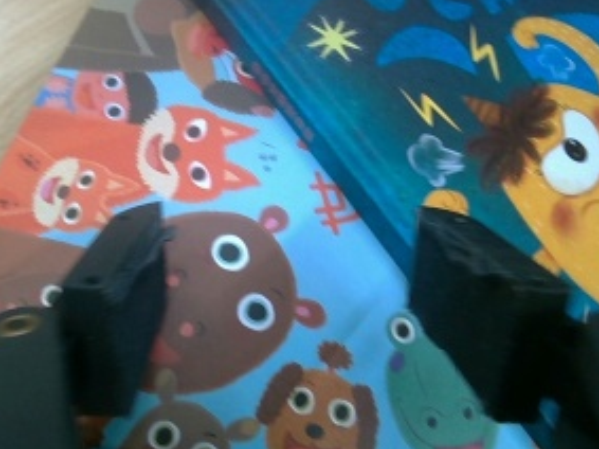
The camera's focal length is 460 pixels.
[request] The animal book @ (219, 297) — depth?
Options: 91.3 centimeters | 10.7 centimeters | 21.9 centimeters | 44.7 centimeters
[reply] 10.7 centimeters
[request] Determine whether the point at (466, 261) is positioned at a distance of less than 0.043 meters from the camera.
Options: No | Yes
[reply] No
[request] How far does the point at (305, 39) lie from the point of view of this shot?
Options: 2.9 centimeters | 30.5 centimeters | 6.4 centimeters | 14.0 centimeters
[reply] 14.0 centimeters
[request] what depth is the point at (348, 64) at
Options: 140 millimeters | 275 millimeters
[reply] 140 millimeters
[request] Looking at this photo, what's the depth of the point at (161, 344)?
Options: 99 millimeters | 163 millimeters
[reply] 99 millimeters
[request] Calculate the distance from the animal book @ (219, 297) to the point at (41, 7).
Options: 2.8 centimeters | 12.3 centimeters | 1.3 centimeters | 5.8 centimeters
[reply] 12.3 centimeters
